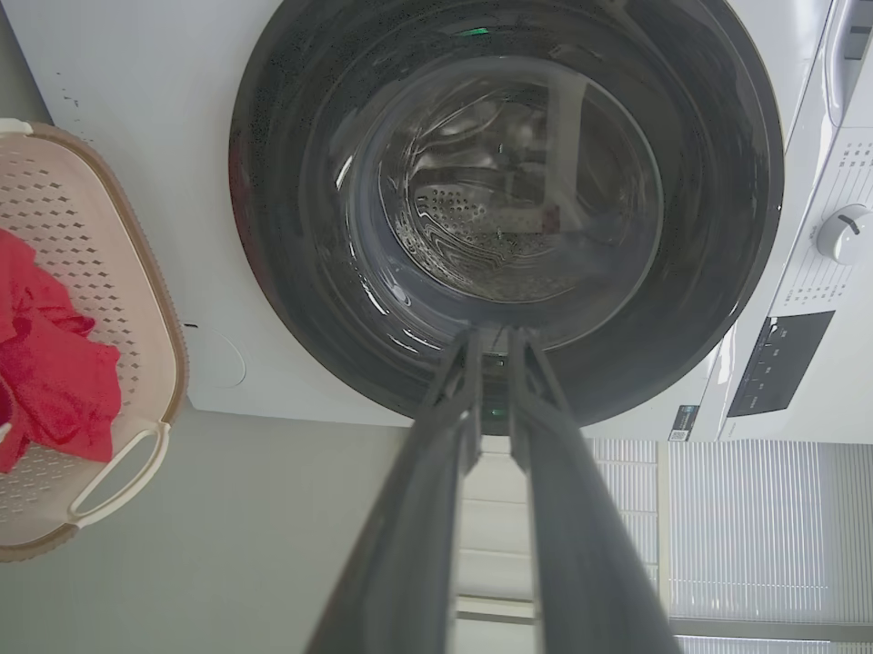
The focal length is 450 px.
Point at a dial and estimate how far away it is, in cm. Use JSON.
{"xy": [848, 232], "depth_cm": 42.4}
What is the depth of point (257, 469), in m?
0.820
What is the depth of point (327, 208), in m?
0.427
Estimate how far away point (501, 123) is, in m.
0.440
